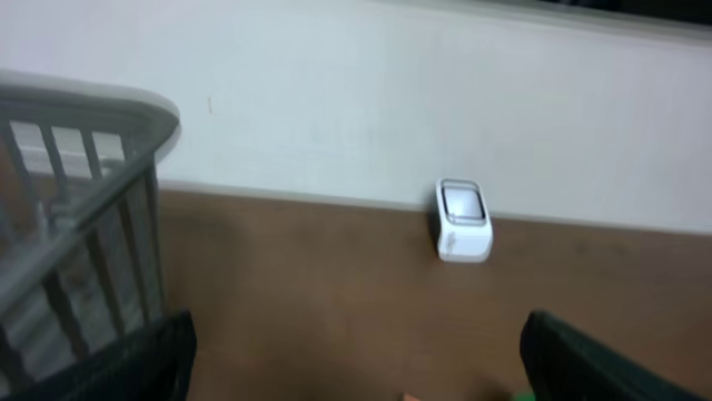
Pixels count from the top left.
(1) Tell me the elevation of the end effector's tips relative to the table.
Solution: 32.4 cm
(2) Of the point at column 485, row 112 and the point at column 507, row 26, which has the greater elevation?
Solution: the point at column 507, row 26
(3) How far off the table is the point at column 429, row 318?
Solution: 0.0 cm
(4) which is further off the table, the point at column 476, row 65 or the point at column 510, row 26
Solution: the point at column 510, row 26
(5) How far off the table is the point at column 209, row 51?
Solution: 24.3 cm
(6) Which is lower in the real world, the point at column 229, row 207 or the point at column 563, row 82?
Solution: the point at column 229, row 207
